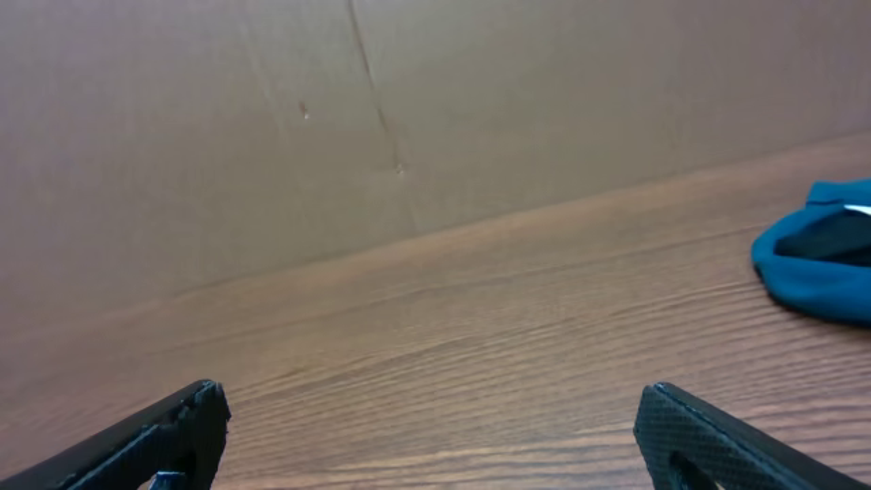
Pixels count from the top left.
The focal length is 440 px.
<question>Horizontally speaking, is the blue garment located at x=824, y=287 right of the tool tip?</question>
<answer>yes</answer>
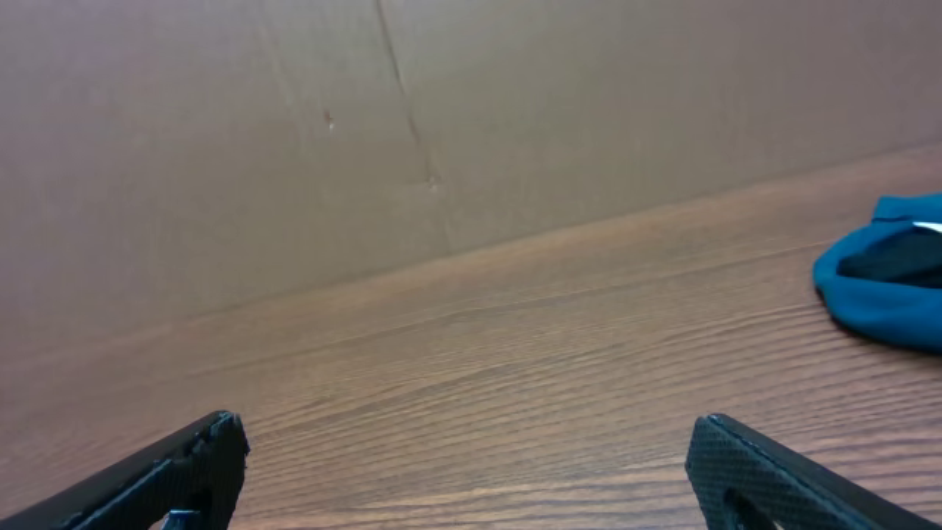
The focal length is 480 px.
<question>Horizontally speaking, is the blue garment located at x=891, y=311 right of the tool tip?</question>
<answer>yes</answer>
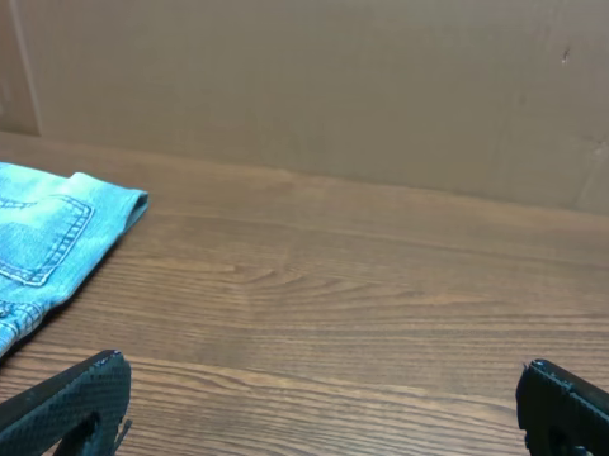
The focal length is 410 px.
<question>Horizontally speaking, is the back pocket located at x=14, y=236 right of the tool tip?</question>
<answer>no</answer>
